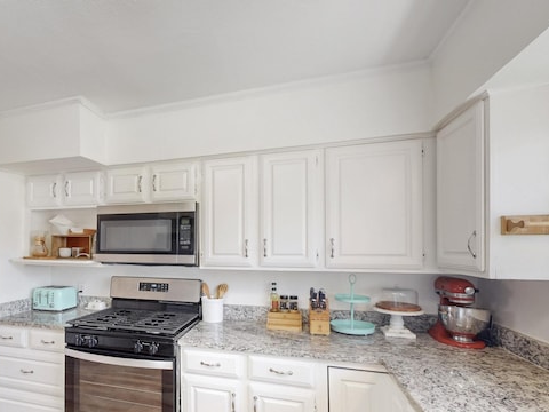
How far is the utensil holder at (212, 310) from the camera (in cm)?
212.7
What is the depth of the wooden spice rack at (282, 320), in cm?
195.6
